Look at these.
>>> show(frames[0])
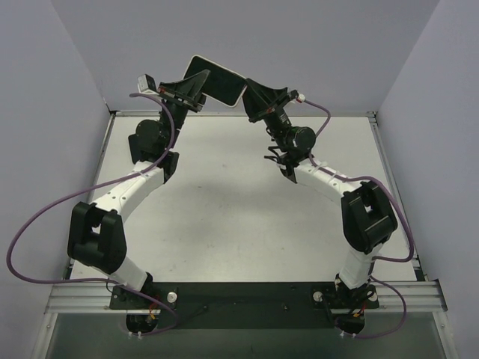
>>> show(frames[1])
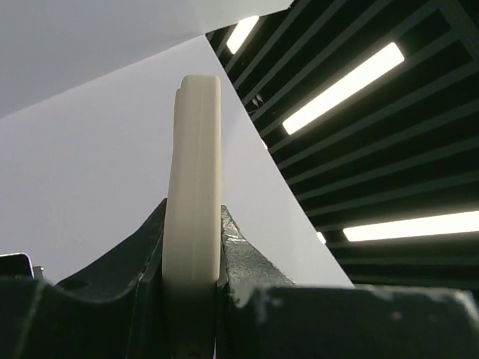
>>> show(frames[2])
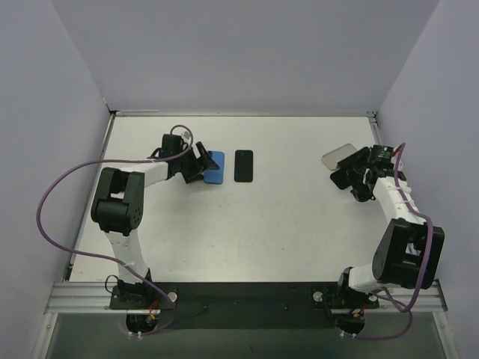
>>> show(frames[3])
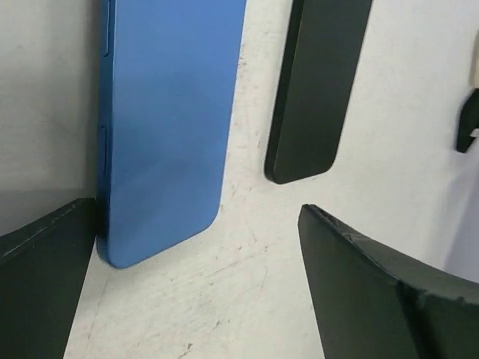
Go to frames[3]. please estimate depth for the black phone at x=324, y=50 0.22 m
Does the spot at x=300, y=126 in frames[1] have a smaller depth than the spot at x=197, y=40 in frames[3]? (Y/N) N
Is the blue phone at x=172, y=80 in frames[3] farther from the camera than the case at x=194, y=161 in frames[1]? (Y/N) Y
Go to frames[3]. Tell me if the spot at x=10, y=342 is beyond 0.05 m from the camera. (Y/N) Y
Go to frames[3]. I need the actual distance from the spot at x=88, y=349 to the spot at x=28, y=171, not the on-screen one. 0.09 m
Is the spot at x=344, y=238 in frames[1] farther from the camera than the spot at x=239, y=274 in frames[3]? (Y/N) Y
